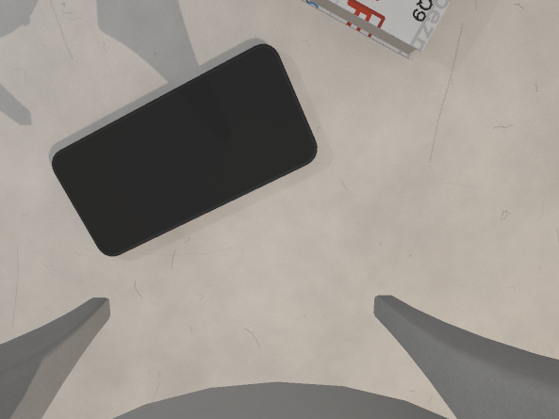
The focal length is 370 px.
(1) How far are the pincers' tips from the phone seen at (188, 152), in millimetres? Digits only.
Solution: 112
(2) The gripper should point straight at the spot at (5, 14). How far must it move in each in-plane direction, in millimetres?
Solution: left 127 and up 127
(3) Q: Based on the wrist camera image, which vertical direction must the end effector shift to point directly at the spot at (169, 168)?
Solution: up
